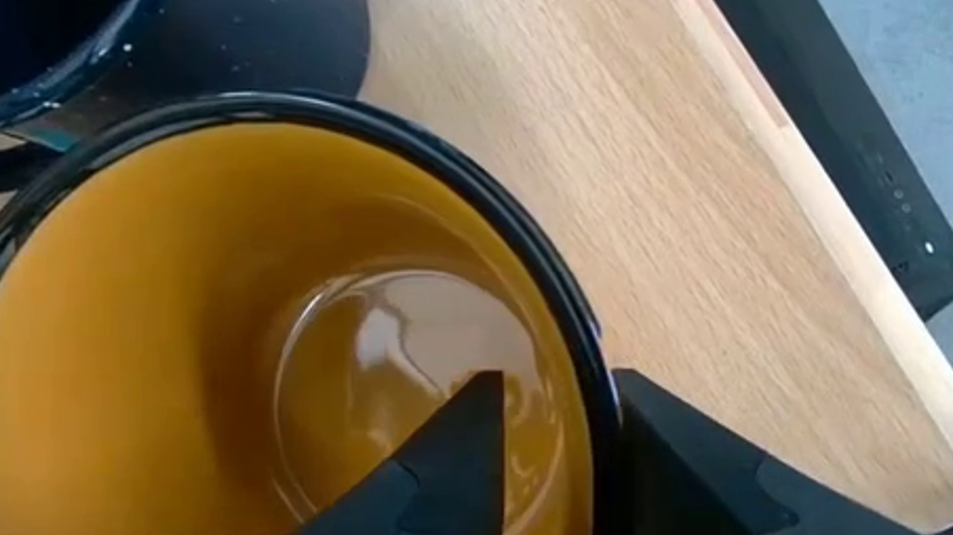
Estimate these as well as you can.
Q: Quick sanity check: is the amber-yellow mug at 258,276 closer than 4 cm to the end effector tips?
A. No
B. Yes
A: A
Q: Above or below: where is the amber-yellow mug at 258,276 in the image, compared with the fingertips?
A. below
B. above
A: B
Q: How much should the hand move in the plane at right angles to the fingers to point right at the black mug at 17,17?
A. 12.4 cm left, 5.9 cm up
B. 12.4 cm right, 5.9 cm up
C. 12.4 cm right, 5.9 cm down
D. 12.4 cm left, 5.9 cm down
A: A
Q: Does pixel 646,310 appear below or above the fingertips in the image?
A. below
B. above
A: B
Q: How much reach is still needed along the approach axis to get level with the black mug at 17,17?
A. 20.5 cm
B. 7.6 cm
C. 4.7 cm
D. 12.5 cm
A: B
